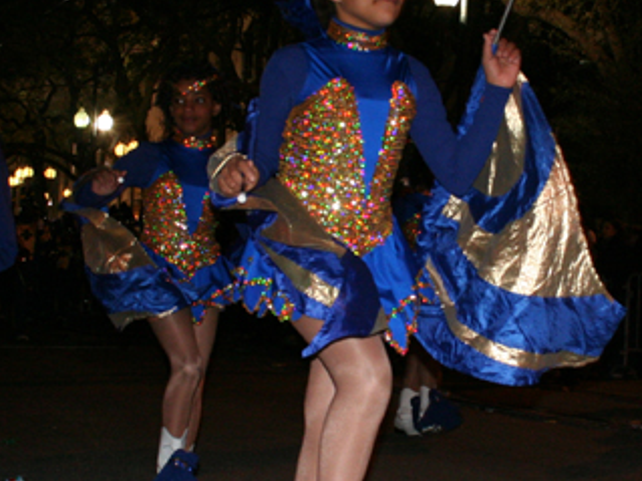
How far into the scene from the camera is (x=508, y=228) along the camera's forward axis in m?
3.97

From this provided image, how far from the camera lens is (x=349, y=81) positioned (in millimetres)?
3715

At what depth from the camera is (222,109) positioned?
18.5 ft

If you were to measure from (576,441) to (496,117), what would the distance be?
439 centimetres

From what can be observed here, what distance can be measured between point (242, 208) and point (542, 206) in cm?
101

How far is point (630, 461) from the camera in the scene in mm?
6938

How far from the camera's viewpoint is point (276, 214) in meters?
3.69

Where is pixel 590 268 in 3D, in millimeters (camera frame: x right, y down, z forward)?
(896, 93, 4005)

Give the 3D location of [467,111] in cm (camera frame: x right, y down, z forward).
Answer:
(46, -41, 384)

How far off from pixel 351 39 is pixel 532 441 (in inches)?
175

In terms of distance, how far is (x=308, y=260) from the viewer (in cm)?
360

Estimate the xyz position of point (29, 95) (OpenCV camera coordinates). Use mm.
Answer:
(-9879, -4957, 43384)

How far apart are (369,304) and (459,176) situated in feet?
1.89

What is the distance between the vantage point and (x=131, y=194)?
6378mm

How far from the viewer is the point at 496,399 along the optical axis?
9.95 meters

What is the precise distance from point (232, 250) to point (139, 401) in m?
4.11

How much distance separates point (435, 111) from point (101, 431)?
14.7 feet

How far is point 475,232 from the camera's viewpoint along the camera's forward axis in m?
3.96
